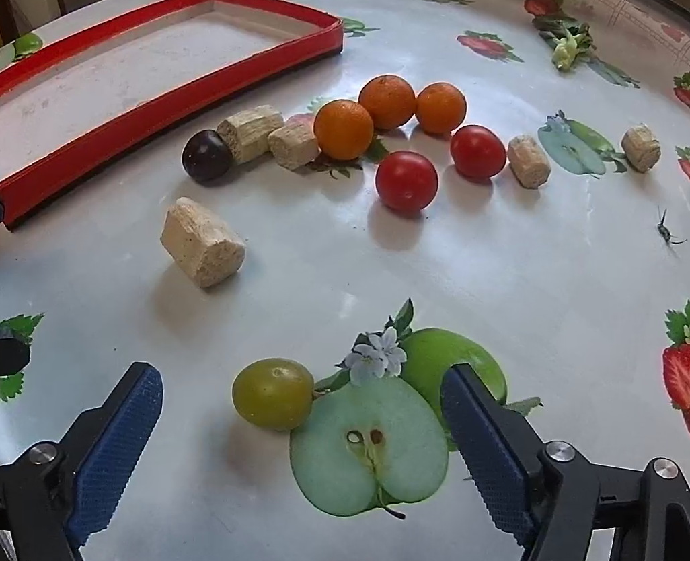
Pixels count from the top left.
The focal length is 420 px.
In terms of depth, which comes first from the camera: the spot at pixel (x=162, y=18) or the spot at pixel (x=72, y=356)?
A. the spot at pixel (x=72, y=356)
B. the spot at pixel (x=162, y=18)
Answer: A
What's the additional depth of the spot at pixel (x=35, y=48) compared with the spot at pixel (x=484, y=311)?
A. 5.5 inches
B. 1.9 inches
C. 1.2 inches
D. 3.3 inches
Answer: A
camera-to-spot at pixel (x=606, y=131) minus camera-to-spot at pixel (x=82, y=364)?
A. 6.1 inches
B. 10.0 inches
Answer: A
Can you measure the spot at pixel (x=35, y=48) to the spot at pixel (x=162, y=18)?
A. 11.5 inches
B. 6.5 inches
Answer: B
